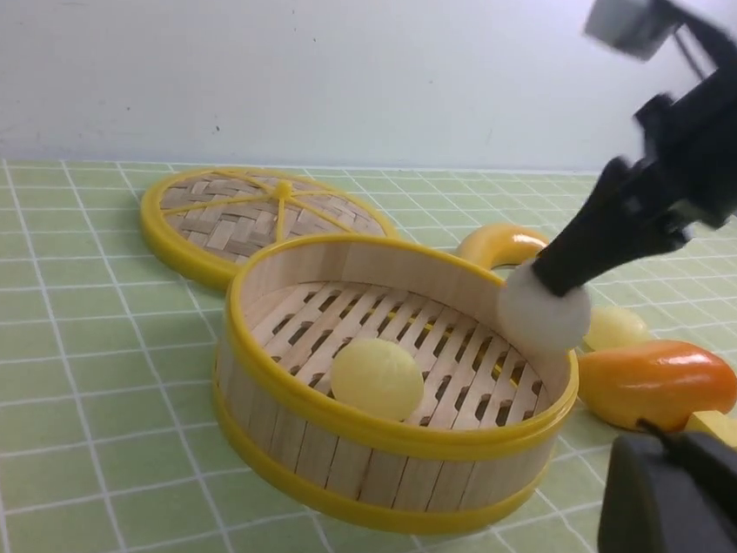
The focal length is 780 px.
- depth of the spot at pixel (x=342, y=241): 22 inches
- depth reading for the spot at pixel (x=355, y=427): 15 inches
- the spot at pixel (x=219, y=494) z-depth: 16 inches
- far object the spot at pixel (x=586, y=484) vs the spot at pixel (x=401, y=294): The spot at pixel (x=401, y=294)
- the spot at pixel (x=395, y=201) distance to camera: 33 inches
- distance from the spot at pixel (x=355, y=427) to the spot at pixel (x=624, y=414): 9 inches
- the spot at pixel (x=395, y=201) to the spot at pixel (x=586, y=484) dist: 16 inches
- depth of the spot at pixel (x=624, y=414): 21 inches
